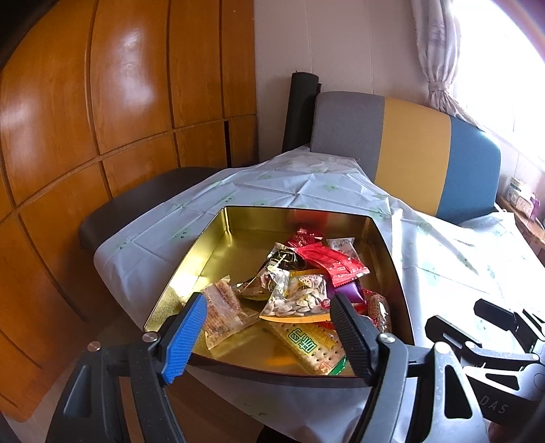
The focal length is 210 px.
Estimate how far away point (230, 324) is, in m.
0.22
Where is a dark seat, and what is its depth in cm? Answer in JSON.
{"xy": [127, 207], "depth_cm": 53.6}
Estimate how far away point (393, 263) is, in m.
0.24
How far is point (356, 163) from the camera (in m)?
0.84
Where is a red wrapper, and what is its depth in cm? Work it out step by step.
Location: (305, 235)
Opposite edges: (286, 241), (319, 232)
Size in pixels = sqrt((319 - 286)^2 + (241 - 232)^2) = 34 px
Real size: about 5.9 cm
Distance from the camera = focal length * real size / size in pixels = 210 * 5.9 / 34 = 36.4 cm
